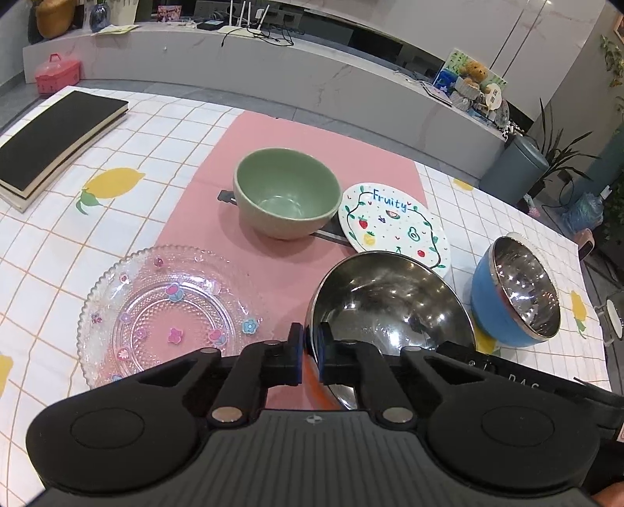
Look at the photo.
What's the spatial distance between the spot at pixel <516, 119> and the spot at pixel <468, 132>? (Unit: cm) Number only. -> 52.0
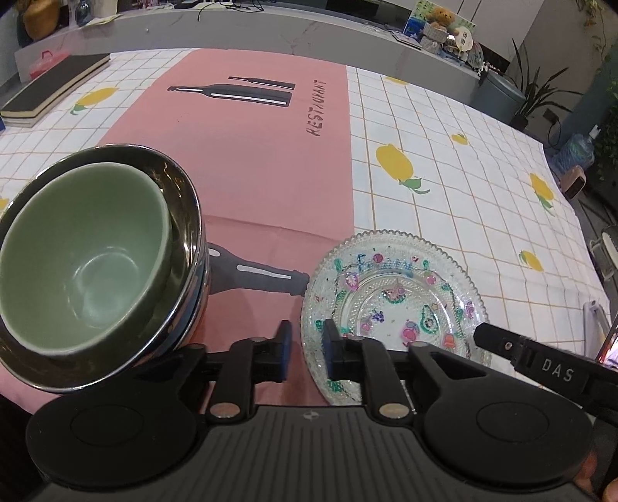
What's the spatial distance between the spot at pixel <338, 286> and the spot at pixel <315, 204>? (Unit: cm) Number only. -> 9.1
